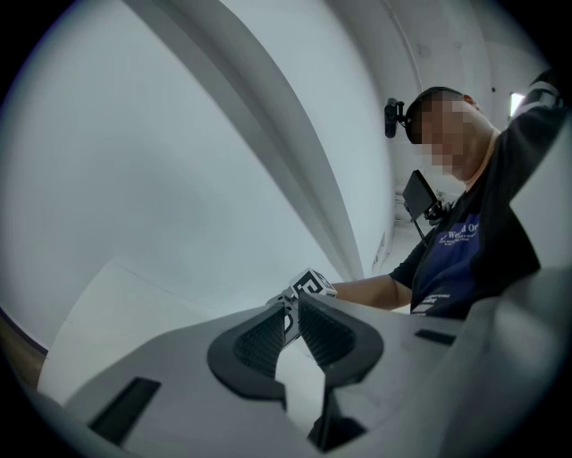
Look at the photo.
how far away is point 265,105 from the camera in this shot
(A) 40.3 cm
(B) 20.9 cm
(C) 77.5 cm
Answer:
(A) 40.3 cm
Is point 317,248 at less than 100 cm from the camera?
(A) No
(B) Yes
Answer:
(B) Yes
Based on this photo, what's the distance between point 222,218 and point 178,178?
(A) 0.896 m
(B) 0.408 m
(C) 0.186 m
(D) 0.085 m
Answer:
(C) 0.186 m
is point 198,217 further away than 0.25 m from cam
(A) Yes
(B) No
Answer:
(A) Yes
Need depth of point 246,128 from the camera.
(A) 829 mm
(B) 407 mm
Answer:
(B) 407 mm
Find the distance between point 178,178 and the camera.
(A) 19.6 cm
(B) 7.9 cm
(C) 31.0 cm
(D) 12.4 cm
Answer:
(C) 31.0 cm
